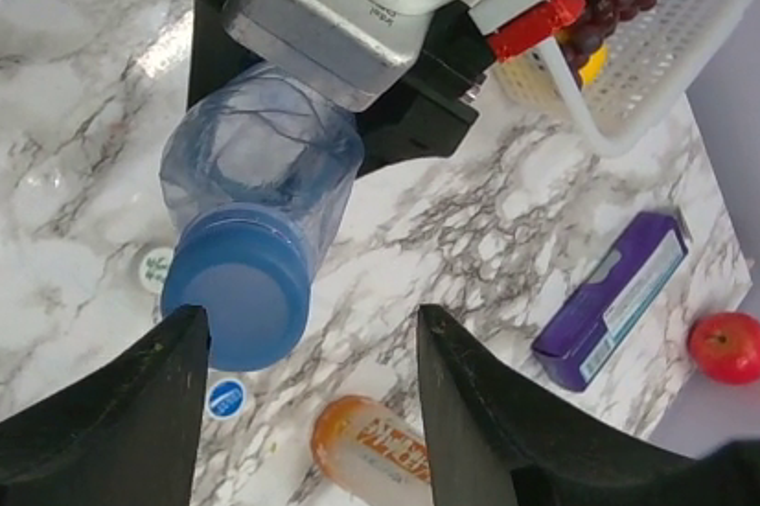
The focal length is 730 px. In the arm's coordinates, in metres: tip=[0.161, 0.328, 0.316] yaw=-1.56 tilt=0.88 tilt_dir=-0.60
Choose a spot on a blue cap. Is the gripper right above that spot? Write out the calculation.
Blue cap: pixel (238, 269)
Where the gripper would land: (284, 311)
Gap right in the image ≈ -0.009 m
Gap up in the image ≈ 0.010 m
Image right, in the arm's axes = (cos(yaw), sin(yaw)) = (cos(-1.56), sin(-1.56)) = (0.011, -1.000)
Image up, in the arm's axes = (-sin(yaw), cos(yaw)) = (1.000, 0.011)
Move = gap right × image right + gap up × image up = -0.009 × (0.011, -1.000) + 0.010 × (1.000, 0.011) = (0.010, 0.009) m
Target = tip + move = (0.161, 0.328) + (0.010, 0.009) = (0.171, 0.337) m
Distance to move = √(0.010² + 0.009²) = 0.013 m
Lined up (within 0.02 m)? 0.013 < 0.02, so yes
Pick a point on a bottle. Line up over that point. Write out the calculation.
Bottle: pixel (264, 161)
Where the gripper would land: (284, 311)
Gap right in the image ≈ 0.018 m, after correcting for the viewing angle (in raw pixels, the point is left of the landing spot)
Gap up in the image ≈ 0.029 m
Image right, in the arm's axes = (cos(yaw), sin(yaw)) = (cos(-1.56), sin(-1.56)) = (0.011, -1.000)
Image up, in the arm's axes = (-sin(yaw), cos(yaw)) = (1.000, 0.011)
Move = gap right × image right + gap up × image up = 0.018 × (0.011, -1.000) + 0.029 × (1.000, 0.011) = (0.029, -0.018) m
Target = tip + move = (0.161, 0.328) + (0.029, -0.018) = (0.190, 0.310) m
Distance to move = √(0.029² + (-0.018)²) = 0.034 m
Already lined up (within 0.02 m)? 0.034 ≥ 0.02, so no
